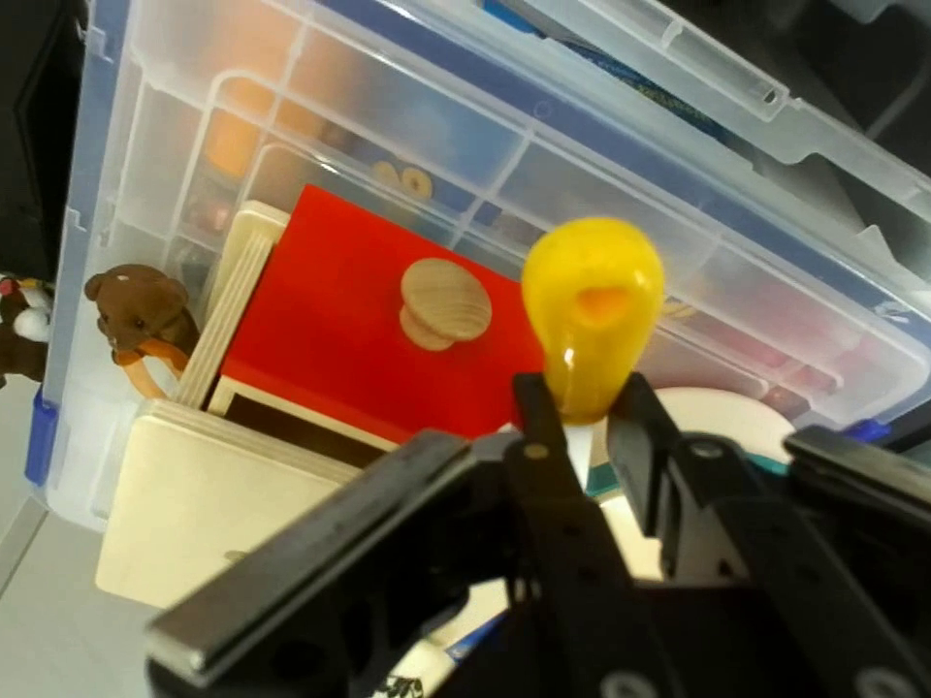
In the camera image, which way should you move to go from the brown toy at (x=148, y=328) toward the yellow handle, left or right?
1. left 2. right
2. right
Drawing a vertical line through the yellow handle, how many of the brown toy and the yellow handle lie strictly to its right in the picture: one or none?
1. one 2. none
2. none
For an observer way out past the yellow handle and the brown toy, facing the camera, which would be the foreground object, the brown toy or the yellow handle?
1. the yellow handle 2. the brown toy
2. the brown toy
